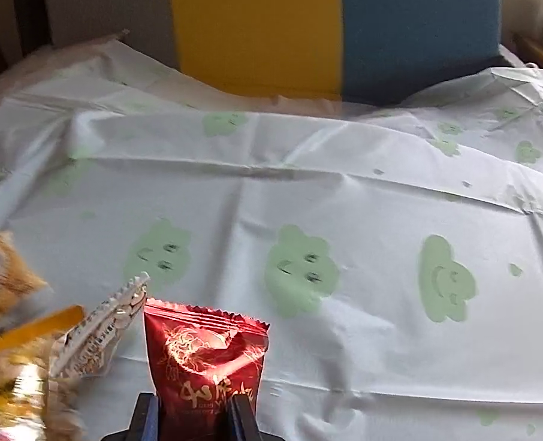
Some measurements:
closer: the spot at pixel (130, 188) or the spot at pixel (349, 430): spot at pixel (349, 430)
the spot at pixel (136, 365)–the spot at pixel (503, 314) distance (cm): 23.3
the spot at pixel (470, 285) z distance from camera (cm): 22.0
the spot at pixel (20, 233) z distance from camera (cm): 24.6
